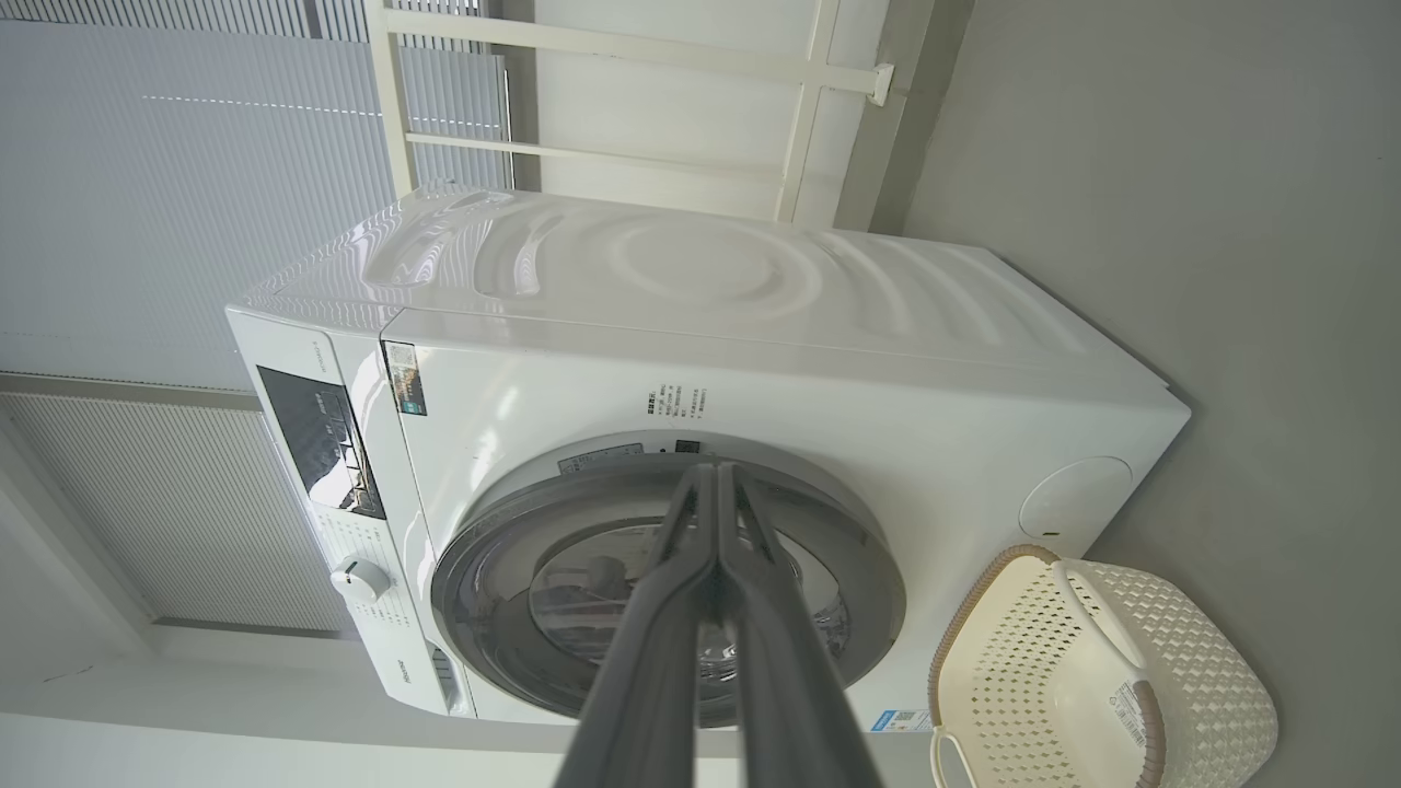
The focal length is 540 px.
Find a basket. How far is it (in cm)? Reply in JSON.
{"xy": [1193, 657], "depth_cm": 39.9}
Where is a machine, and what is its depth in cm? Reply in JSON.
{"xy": [766, 361], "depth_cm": 44.4}
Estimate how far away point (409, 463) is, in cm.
46.9
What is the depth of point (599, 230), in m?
0.659
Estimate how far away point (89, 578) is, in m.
1.723
